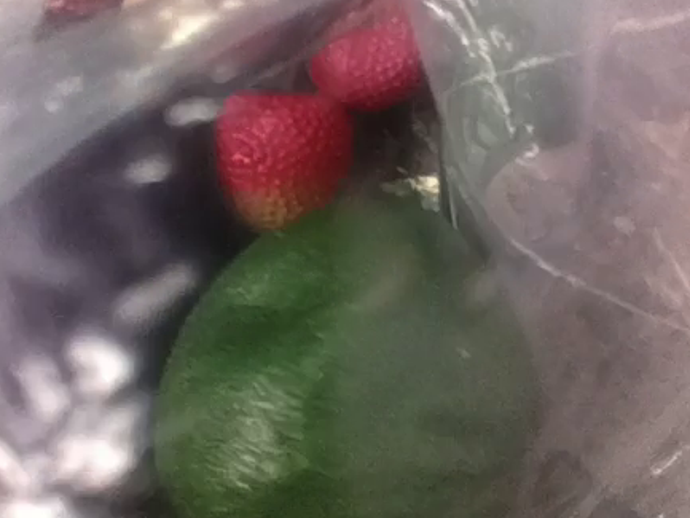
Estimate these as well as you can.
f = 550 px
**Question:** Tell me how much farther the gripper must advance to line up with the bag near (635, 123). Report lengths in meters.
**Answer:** 0.069m.

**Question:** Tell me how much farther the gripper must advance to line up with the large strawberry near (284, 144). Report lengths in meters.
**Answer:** 0.053m.

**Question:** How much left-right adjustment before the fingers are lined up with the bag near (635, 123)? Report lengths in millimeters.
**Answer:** Right: 78mm.

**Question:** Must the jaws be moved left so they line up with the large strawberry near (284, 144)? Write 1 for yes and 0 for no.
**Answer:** 1

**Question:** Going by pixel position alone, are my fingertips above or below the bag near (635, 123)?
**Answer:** Below.

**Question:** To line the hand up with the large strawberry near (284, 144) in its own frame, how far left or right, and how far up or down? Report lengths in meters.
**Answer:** Left: 0.015m and up: 0.047m.

